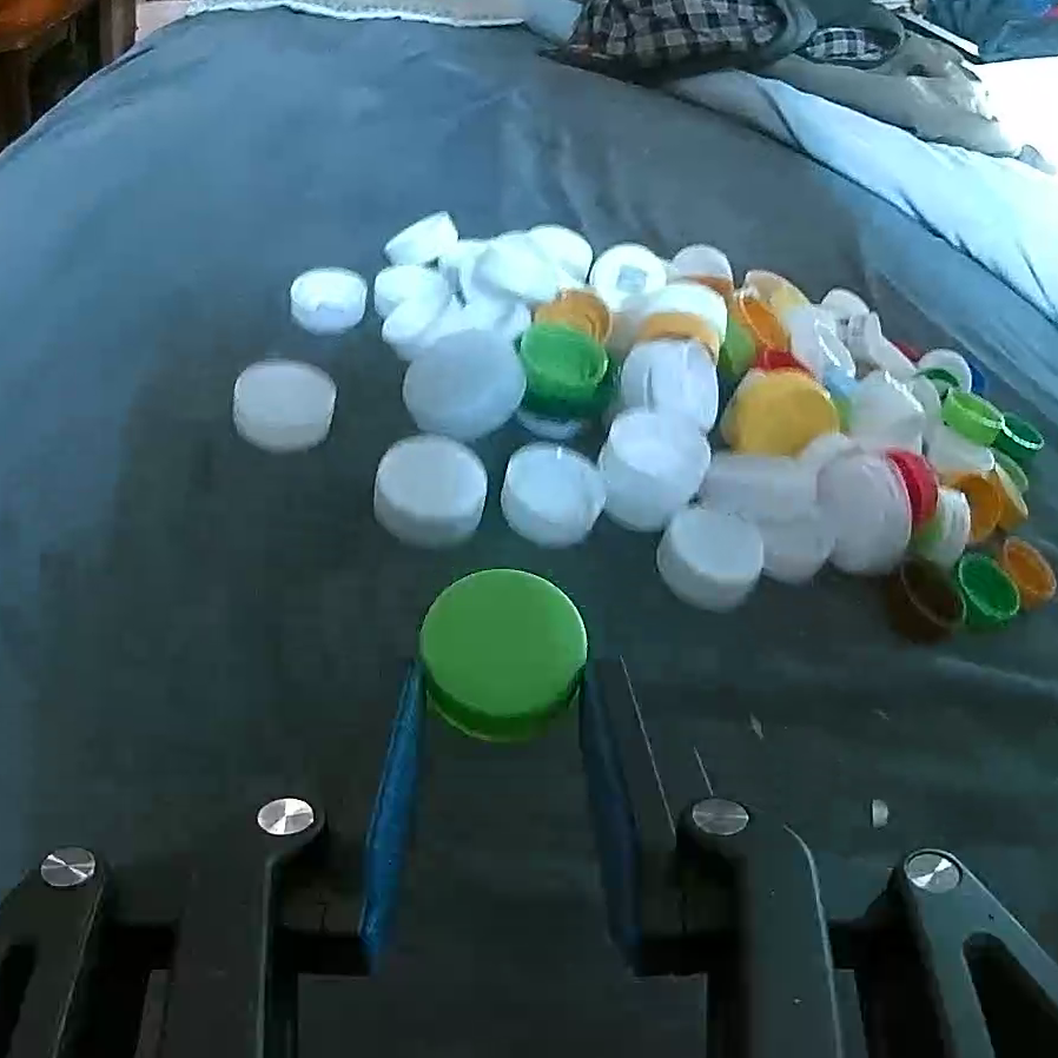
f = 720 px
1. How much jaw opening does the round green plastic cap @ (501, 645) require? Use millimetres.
28 mm
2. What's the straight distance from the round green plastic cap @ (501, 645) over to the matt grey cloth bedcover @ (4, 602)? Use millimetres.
135 mm
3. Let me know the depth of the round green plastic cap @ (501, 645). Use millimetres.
120 mm
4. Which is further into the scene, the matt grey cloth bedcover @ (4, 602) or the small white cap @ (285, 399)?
The small white cap
